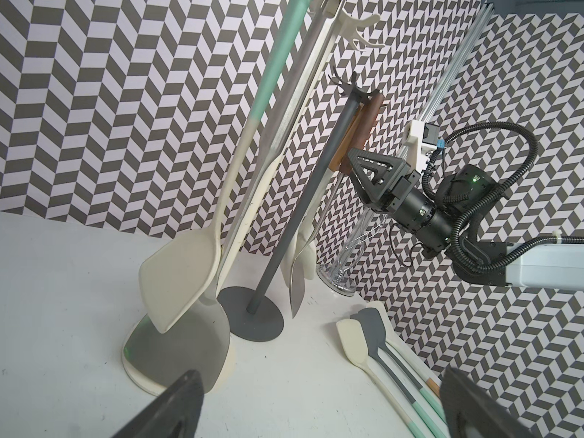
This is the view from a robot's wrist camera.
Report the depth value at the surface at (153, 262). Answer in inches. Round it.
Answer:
11
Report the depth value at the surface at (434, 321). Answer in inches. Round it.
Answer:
28
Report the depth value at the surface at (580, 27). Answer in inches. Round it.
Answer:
24
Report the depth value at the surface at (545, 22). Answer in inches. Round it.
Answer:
26
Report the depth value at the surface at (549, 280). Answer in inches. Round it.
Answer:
11
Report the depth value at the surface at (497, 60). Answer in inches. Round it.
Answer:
29
